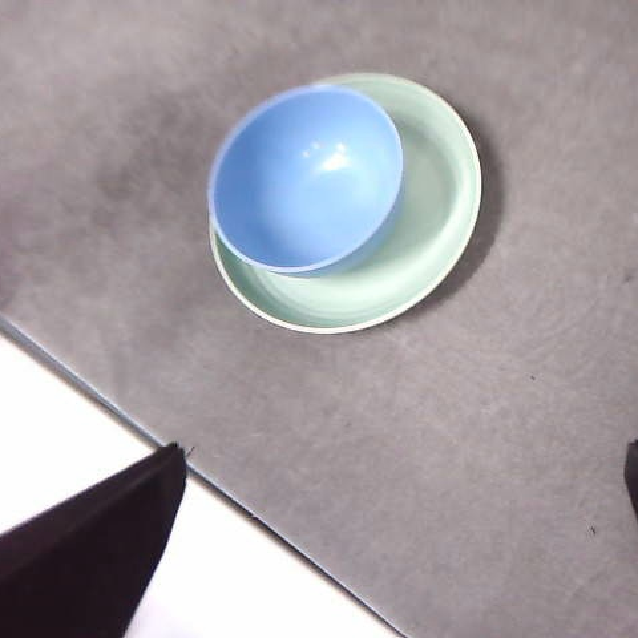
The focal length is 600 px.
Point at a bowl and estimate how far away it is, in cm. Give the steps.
Position in the image: (307, 173)
Edge pixels: (211, 171), (399, 189)
Apparent size = sqrt((399 - 211)**2 + (189 - 171)**2) = 189 px
Physical size ~ 12.8 cm
Distance = focal length * physical size / apparent size = 600 * 12.8 / 189 = 40.6 cm
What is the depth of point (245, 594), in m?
0.37
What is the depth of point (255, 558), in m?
0.38
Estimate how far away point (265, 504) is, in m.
0.39
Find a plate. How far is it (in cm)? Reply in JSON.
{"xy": [360, 298], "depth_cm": 41.0}
